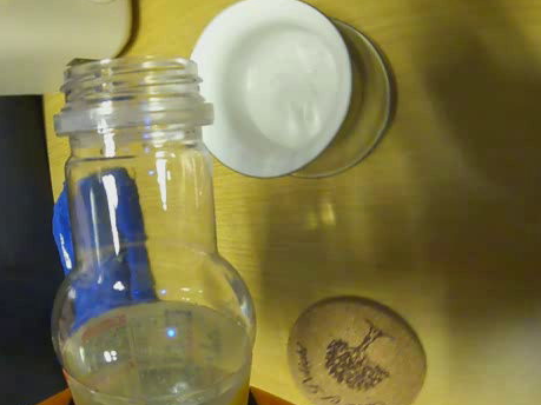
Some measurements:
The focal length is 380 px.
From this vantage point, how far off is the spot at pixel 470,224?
15.4cm.
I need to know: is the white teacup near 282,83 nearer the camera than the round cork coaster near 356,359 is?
Yes.
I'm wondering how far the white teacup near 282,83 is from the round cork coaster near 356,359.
16.7cm.
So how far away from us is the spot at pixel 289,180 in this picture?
21.4cm.
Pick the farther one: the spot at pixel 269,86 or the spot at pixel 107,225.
The spot at pixel 269,86.
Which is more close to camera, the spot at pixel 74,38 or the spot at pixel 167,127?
The spot at pixel 167,127.
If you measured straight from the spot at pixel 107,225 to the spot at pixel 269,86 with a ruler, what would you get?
11.5cm.
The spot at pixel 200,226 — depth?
9.0cm.
